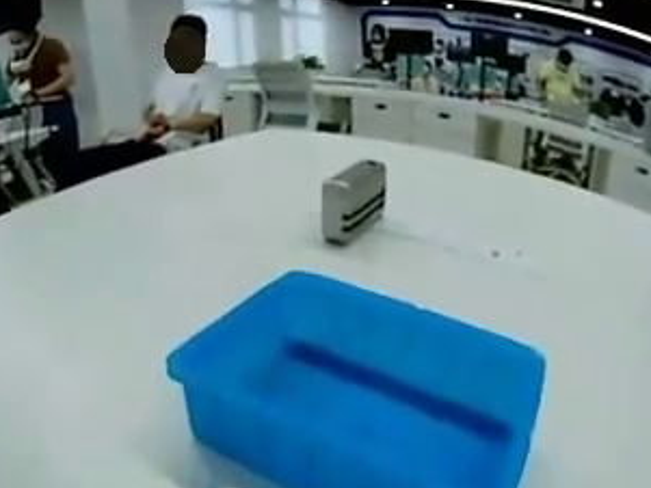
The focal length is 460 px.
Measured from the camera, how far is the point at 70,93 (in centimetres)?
214.1

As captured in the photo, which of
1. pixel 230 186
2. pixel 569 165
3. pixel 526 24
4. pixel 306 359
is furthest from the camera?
pixel 526 24

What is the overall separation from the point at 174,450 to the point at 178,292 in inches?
6.99

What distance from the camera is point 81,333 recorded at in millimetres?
307

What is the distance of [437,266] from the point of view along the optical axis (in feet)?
1.448

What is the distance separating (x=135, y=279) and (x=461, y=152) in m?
2.330

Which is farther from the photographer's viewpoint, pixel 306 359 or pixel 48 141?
pixel 48 141

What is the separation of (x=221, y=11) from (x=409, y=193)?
5087mm

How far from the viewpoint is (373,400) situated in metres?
0.256

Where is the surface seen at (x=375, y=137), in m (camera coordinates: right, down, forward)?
(0.310, -0.641, 2.681)

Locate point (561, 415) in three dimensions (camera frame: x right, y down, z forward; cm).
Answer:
(16.0, 9.9, 25.7)

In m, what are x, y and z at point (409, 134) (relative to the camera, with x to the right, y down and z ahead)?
(0.498, -0.638, 2.576)

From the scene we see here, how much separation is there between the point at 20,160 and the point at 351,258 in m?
2.015

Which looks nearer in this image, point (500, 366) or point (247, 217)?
point (500, 366)

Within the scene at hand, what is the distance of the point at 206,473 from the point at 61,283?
276mm

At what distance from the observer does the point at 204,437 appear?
0.215 meters

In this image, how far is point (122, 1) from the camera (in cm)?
311.8

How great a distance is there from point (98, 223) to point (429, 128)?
2.248m

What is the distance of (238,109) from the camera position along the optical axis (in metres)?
3.004

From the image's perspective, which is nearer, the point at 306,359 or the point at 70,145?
the point at 306,359

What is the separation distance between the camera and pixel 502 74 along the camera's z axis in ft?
14.759

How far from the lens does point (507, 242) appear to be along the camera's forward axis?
20.42 inches

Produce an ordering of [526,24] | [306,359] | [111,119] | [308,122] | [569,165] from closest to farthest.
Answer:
[306,359], [308,122], [111,119], [569,165], [526,24]
